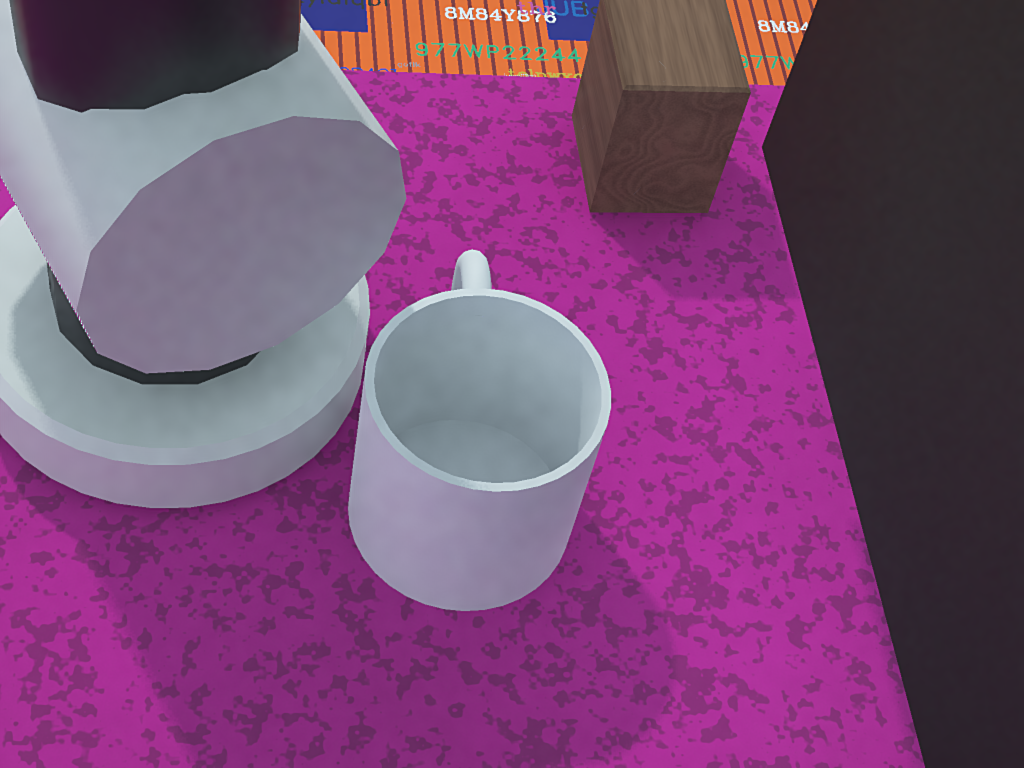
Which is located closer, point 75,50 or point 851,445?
point 75,50

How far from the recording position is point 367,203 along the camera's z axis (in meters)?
0.51

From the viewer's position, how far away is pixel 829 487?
24.75 inches

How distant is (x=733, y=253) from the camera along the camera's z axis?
0.69m

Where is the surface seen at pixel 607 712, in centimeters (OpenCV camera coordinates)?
(3.2, 10.9, 56.3)

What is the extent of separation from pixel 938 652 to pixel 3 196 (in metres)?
0.40

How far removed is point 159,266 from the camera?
48.4cm

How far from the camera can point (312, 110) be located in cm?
47.2

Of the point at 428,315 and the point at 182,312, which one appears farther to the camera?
the point at 428,315

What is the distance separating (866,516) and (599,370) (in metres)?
0.11

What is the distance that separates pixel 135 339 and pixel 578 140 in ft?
0.86

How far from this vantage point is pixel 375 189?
511 millimetres

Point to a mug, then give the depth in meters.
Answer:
[474, 421], 0.618 meters

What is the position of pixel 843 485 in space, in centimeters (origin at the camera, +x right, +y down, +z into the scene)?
(12.3, 3.8, 63.0)

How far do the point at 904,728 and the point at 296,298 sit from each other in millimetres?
250

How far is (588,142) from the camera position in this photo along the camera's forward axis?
69.0cm

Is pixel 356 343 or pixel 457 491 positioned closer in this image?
pixel 457 491

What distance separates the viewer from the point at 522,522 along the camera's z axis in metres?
0.54
